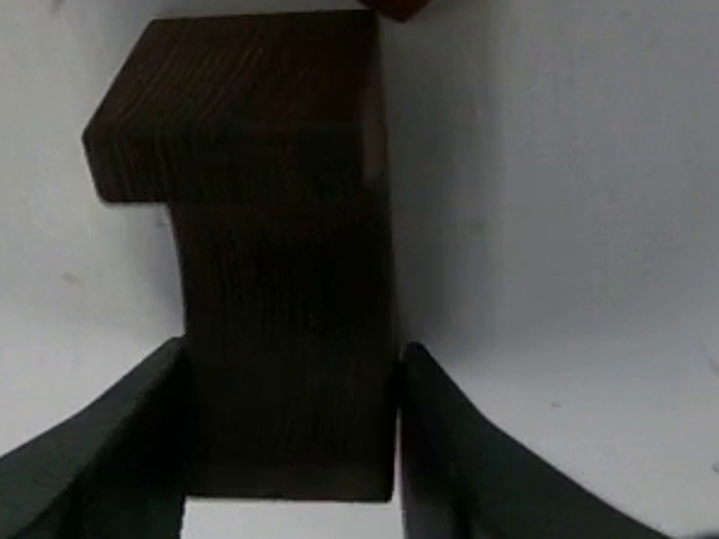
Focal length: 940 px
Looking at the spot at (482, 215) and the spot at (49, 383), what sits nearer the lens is the spot at (482, 215).
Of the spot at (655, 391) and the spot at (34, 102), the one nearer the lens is the spot at (34, 102).
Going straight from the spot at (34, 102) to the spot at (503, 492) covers 8 centimetres.
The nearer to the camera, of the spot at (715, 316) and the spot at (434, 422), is the spot at (434, 422).
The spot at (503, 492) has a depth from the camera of 9 centimetres.
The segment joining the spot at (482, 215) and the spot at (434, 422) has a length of 4 centimetres.
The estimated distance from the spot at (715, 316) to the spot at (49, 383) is 11 centimetres.
